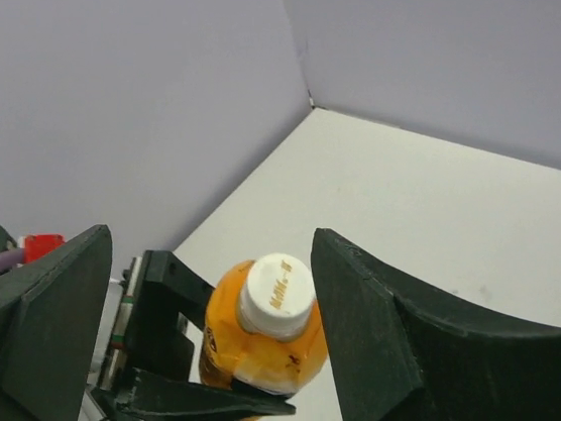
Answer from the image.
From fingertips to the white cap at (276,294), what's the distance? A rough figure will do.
5 centimeters
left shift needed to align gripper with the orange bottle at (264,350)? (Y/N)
N
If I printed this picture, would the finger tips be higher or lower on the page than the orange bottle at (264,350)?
higher
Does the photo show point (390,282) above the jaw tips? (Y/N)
N
